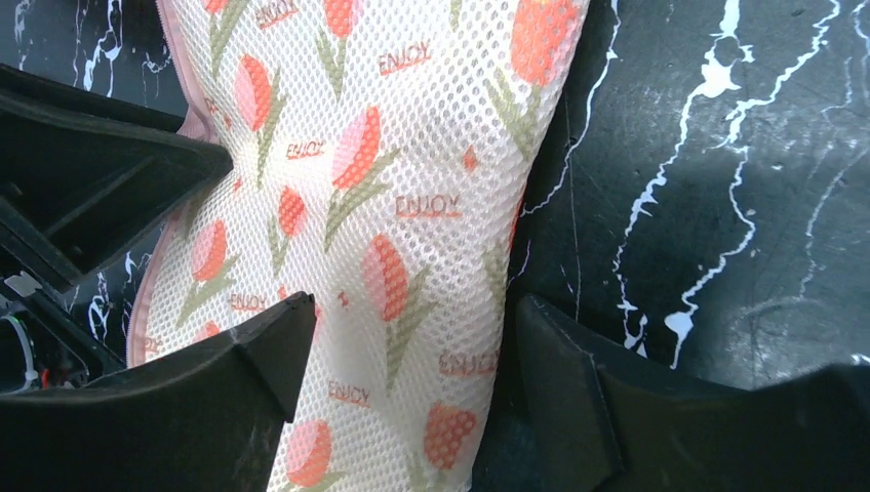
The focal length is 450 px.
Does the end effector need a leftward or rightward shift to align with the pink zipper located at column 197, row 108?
left
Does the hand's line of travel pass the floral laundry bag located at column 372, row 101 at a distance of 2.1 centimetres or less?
nope
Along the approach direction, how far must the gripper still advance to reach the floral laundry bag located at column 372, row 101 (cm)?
4.5
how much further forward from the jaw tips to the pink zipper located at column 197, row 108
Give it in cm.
10.1
